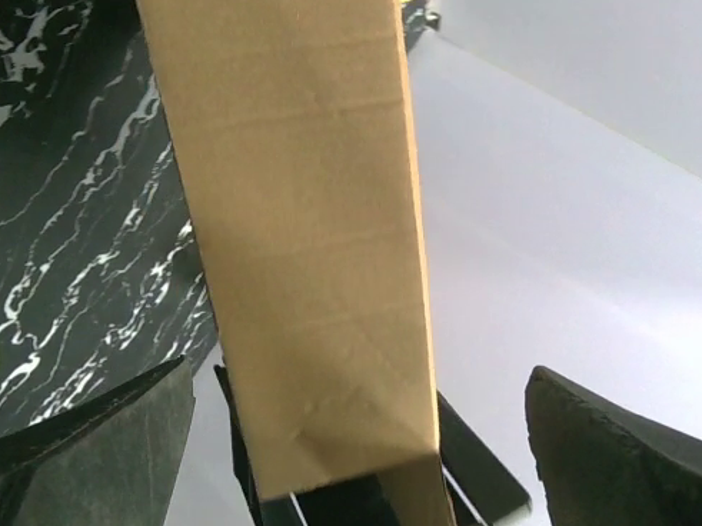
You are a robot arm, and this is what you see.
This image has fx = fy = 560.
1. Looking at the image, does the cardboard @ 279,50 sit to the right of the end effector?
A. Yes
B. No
B. No
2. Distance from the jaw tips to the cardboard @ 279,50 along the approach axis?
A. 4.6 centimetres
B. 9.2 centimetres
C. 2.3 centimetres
A. 4.6 centimetres
